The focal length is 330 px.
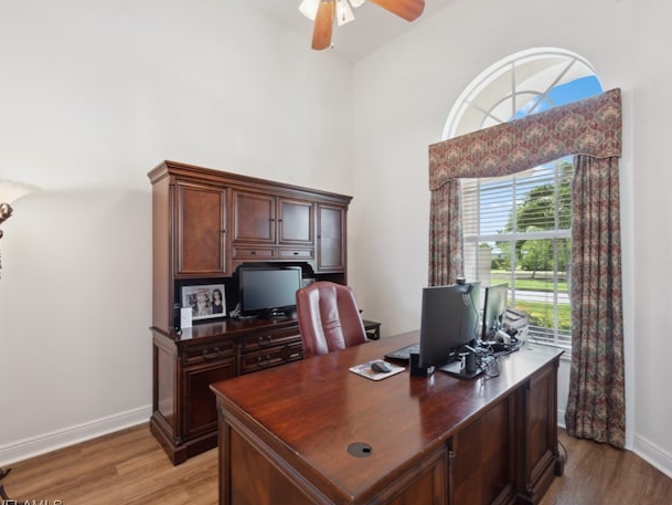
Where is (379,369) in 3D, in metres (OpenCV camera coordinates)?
(0.22, 0.59, 1.64)

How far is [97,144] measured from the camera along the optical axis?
2531 mm

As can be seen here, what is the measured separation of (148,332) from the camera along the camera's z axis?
2749 millimetres

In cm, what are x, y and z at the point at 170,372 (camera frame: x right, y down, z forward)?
(-120, 87, 234)

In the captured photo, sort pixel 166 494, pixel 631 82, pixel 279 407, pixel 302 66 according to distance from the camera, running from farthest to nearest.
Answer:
1. pixel 302 66
2. pixel 631 82
3. pixel 166 494
4. pixel 279 407

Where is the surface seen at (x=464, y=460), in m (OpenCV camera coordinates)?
(0.54, 0.87, 1.37)

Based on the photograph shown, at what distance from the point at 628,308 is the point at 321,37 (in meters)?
2.99

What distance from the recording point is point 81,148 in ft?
8.08

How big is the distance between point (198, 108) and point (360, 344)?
259 cm

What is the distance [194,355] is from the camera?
90.1 inches

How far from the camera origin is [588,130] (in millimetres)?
2456

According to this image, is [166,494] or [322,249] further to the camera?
[322,249]

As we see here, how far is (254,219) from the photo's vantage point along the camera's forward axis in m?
2.86

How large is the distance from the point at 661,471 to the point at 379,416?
2.26 metres

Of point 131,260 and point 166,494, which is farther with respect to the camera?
point 131,260

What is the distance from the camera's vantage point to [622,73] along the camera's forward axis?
2402mm

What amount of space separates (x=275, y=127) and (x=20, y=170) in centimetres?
223

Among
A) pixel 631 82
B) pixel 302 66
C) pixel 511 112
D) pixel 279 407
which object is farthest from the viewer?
pixel 302 66

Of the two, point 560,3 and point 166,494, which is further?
point 560,3

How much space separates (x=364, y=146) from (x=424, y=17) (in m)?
1.51

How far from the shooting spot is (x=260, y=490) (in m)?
1.18

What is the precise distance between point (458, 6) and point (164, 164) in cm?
330

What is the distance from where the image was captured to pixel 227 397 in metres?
1.35
